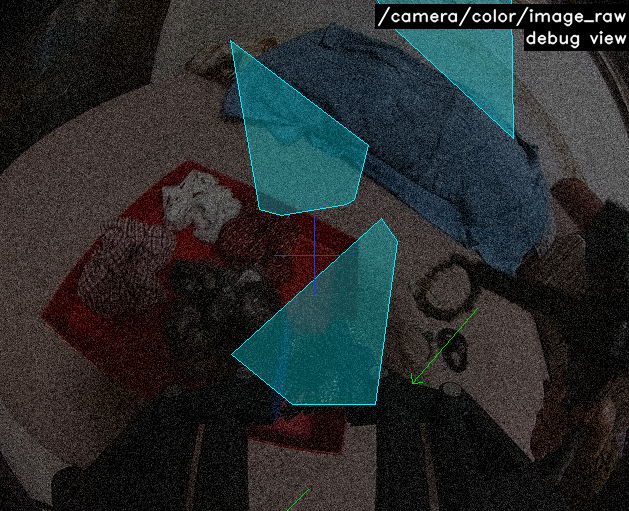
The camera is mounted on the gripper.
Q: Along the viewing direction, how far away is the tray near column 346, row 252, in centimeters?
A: 29.7 cm.
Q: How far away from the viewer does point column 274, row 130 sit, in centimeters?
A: 43.7 cm.
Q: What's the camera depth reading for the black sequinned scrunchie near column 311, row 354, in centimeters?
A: 11.5 cm.
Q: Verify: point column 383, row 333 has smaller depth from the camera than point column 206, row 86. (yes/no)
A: Yes.
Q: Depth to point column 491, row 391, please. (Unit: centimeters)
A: 28.2 cm.
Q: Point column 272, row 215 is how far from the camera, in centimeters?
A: 25.3 cm.
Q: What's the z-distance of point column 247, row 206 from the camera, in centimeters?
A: 24.6 cm.
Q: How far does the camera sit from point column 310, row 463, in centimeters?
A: 14.6 cm.
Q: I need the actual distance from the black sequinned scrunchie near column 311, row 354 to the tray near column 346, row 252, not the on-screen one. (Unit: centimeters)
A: 19.6 cm.
